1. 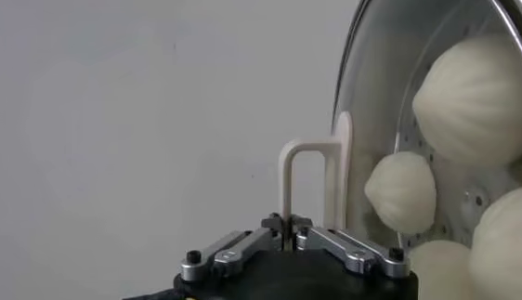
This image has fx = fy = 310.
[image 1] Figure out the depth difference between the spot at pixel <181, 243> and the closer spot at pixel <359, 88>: 284 mm
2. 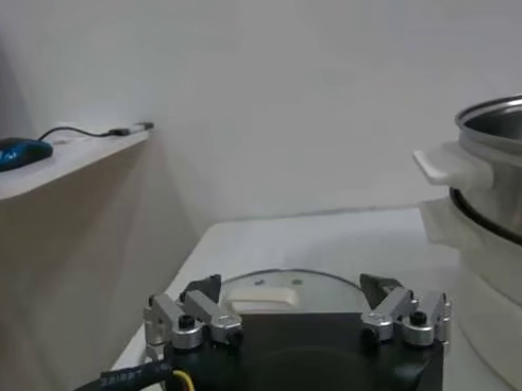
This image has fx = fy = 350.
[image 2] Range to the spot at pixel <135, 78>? 684 mm
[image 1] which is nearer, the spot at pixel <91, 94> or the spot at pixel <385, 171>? The spot at pixel <385, 171>
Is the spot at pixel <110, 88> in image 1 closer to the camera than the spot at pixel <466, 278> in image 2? No
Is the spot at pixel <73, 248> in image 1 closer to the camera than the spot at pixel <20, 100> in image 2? Yes
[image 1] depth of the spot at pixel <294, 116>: 538 mm
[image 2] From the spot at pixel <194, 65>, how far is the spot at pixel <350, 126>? 309 mm
